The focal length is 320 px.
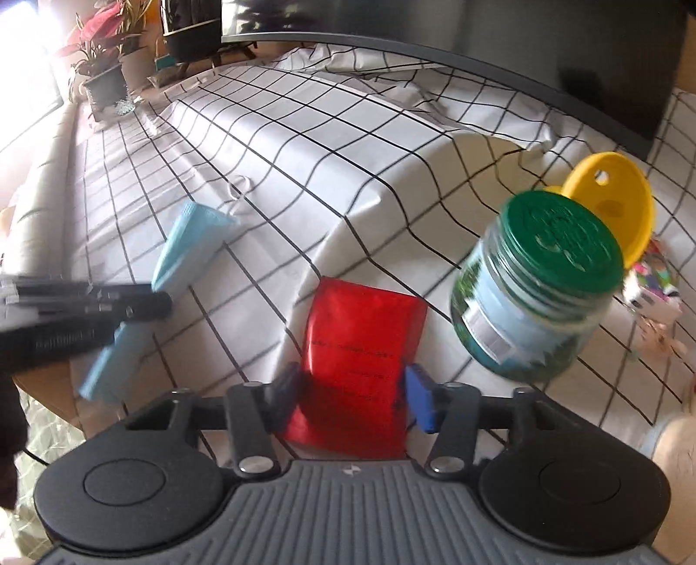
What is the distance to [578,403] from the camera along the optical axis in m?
0.152

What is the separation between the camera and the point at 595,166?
6.54 inches

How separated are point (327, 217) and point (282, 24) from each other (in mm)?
404

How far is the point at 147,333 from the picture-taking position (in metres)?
0.175

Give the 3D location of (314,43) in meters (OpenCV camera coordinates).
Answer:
(-0.061, -0.397, 0.398)

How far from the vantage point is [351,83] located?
0.340 metres

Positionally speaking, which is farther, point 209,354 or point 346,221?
point 346,221

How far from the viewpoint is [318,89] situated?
0.301m

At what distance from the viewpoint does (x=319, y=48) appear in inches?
14.87

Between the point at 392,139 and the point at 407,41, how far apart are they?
6.45 inches

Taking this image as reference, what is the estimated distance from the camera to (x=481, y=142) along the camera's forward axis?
0.245m

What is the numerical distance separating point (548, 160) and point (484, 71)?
0.110 meters

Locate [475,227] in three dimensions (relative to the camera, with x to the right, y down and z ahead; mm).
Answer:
(96, -52, 239)

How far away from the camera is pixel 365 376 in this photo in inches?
5.37

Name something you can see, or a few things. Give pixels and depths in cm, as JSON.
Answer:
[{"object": "yellow funnel", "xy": [609, 196], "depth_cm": 18.6}, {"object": "jar", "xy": [535, 296], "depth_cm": 11.6}, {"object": "red pouch", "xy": [361, 343], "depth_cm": 14.4}]

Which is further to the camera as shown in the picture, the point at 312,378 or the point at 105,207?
the point at 105,207

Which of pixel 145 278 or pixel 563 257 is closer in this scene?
pixel 563 257

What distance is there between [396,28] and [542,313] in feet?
1.139
